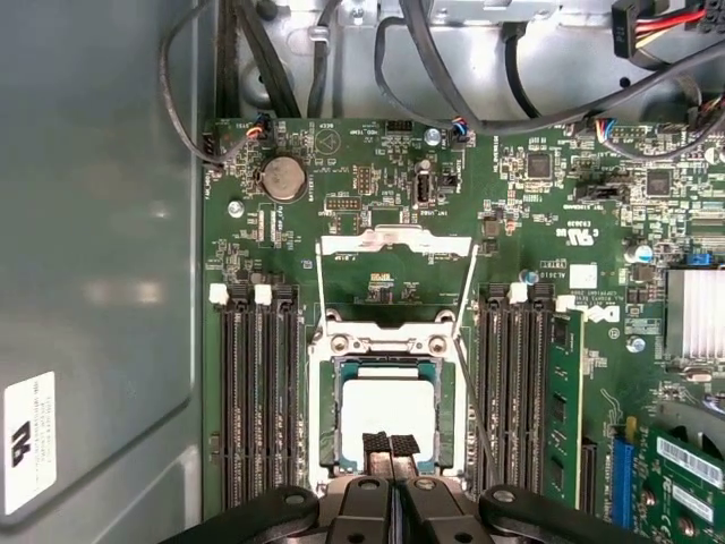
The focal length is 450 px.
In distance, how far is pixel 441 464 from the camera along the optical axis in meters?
0.218

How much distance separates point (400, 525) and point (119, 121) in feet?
0.495

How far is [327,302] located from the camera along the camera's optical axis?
8.51 inches

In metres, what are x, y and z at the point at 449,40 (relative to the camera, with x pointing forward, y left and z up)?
(0.228, -0.044, 0.121)

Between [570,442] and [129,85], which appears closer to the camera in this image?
[129,85]

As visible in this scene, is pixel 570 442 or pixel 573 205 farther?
pixel 573 205

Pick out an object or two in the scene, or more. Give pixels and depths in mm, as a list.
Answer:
- cpu cover [395,241]: 205 mm

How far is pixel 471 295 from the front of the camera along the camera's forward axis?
21.7 centimetres

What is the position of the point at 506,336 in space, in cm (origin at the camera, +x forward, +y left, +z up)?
(21.5, -6.9, -2.8)

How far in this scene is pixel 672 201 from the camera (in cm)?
21.5

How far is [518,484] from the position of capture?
0.712 feet

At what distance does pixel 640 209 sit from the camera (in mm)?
215

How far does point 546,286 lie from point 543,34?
0.131 m

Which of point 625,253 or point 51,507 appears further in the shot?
point 625,253

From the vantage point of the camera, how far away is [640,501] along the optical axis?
0.201 meters

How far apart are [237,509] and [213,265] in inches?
5.51

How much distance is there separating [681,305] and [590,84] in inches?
4.67

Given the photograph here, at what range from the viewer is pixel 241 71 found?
0.759 feet
